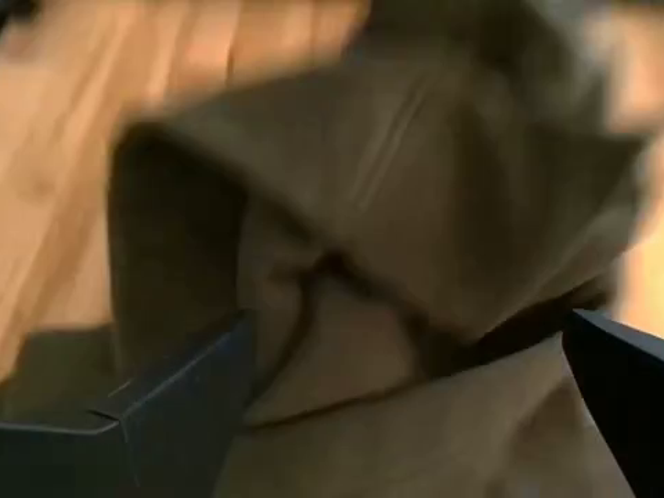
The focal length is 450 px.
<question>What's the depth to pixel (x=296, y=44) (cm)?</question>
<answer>approx. 37.3 cm</answer>
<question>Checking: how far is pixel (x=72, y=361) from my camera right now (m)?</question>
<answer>approx. 0.256 m</answer>
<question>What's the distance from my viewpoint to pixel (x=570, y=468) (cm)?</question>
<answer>approx. 21.4 cm</answer>
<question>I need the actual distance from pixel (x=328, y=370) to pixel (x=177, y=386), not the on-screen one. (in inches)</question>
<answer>approx. 5.0 in</answer>
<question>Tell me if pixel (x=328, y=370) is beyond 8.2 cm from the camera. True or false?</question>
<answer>true</answer>
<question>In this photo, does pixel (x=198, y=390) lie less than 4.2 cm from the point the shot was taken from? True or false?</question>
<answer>false</answer>
